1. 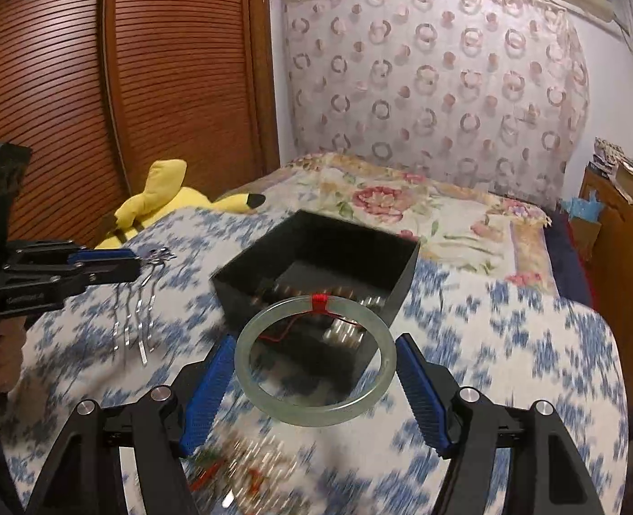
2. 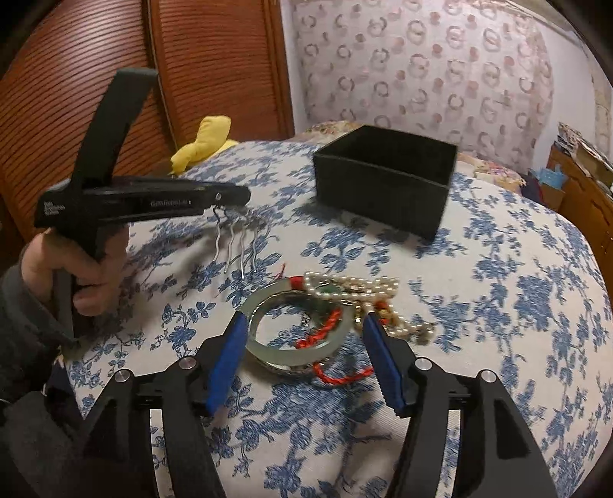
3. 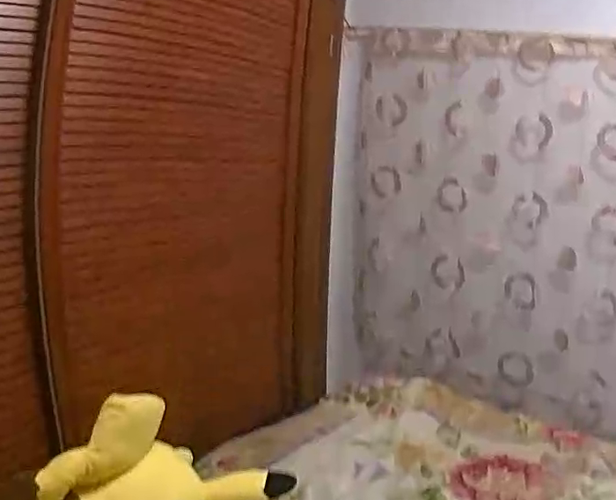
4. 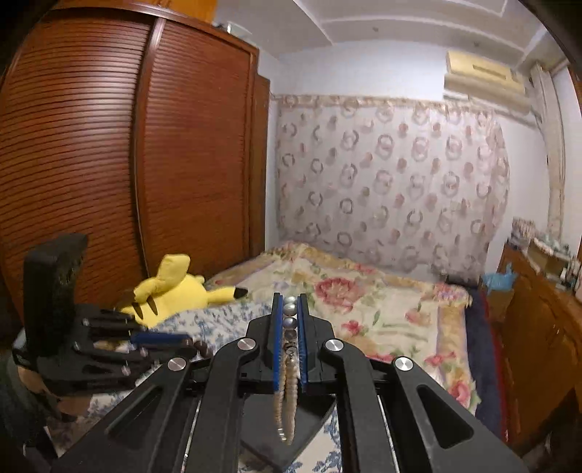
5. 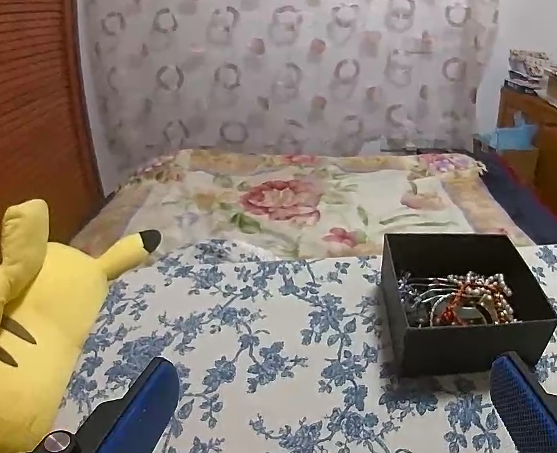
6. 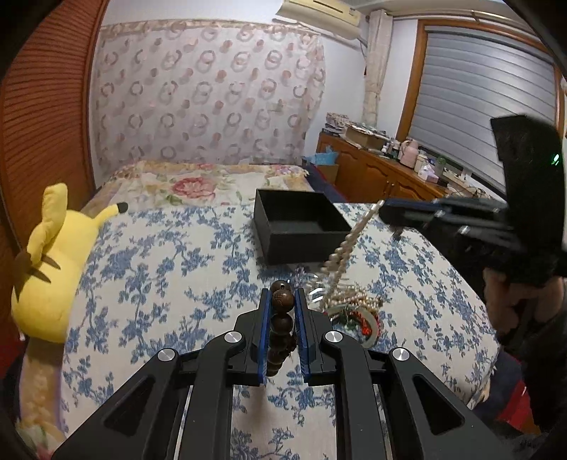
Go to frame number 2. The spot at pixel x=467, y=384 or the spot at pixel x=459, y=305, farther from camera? The spot at pixel x=459, y=305 is the more distant one.
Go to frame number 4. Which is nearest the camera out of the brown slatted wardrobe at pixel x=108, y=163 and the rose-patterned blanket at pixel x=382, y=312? Closer: the brown slatted wardrobe
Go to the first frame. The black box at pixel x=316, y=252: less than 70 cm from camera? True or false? True.
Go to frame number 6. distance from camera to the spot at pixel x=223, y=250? Maybe 31.6 cm.
